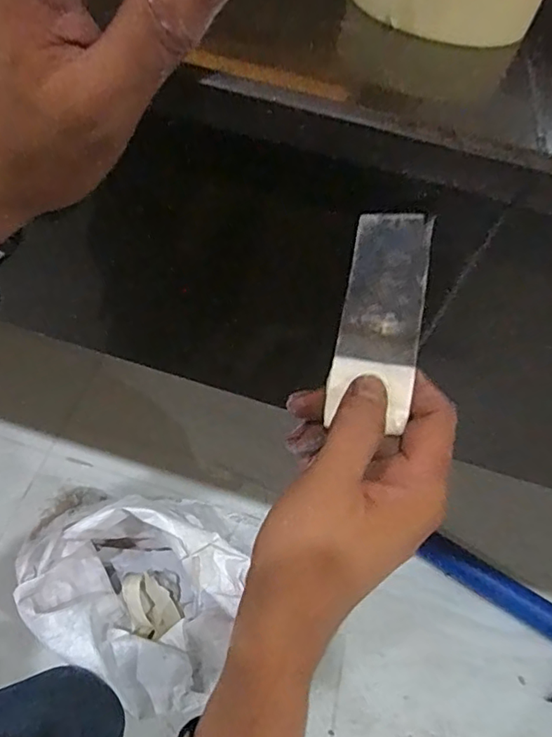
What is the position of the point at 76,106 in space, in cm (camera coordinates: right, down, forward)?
(-6.4, -8.1, 17.2)

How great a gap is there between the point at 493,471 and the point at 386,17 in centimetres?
99.1

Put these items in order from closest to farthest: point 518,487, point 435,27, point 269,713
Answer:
point 269,713, point 435,27, point 518,487

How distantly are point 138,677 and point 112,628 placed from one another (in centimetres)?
8.2

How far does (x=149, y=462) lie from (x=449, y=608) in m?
0.590

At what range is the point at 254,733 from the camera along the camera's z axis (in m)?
0.215

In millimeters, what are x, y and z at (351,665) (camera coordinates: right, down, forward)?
(119, 482, 835)

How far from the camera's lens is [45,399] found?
40.24 inches

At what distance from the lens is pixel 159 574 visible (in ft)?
2.536

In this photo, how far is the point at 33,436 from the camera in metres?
0.978

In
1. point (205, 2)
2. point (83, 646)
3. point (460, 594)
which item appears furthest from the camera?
point (460, 594)

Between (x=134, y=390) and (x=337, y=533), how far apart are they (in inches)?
34.84

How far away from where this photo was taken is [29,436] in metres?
0.976

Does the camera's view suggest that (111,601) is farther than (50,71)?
Yes

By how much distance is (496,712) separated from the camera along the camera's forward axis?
2.748 feet

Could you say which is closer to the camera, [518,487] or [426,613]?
[426,613]

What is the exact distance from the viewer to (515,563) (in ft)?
3.434

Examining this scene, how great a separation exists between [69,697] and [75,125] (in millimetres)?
568

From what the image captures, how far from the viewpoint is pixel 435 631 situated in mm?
897

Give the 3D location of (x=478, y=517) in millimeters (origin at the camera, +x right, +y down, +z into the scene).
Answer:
(387, 300, 1081)

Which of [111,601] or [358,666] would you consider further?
[358,666]

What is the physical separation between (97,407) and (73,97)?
93.0 centimetres

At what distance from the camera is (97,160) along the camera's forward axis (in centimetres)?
19.0
